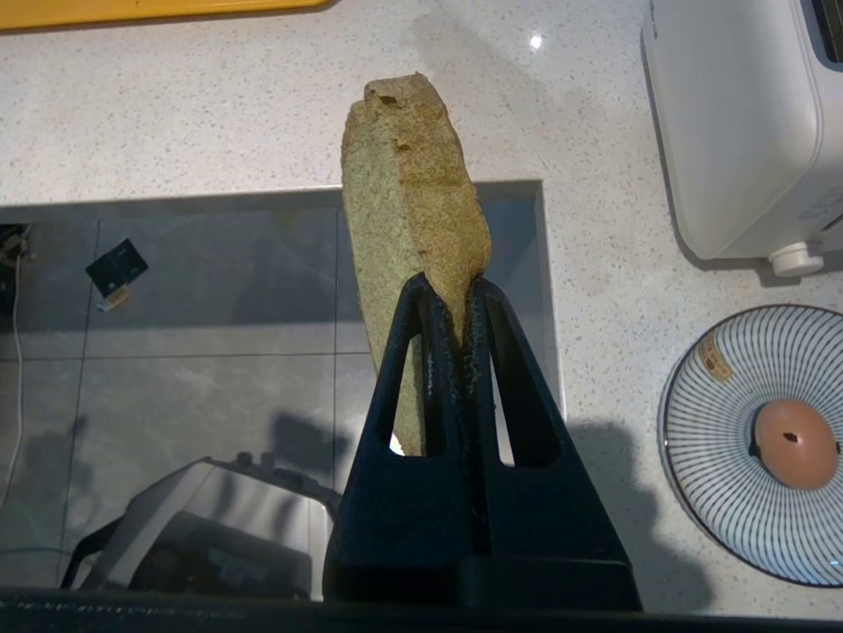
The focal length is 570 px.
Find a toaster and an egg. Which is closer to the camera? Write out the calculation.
Toaster: pixel (804, 84), depth ≈ 28.2 cm
Egg: pixel (793, 436), depth ≈ 35.4 cm
Comparison: 28.2 < 35.4
Answer: toaster
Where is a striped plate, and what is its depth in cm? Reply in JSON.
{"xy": [828, 537], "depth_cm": 36.9}
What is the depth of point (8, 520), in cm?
123.9
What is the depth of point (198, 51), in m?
0.502
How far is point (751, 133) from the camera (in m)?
0.313
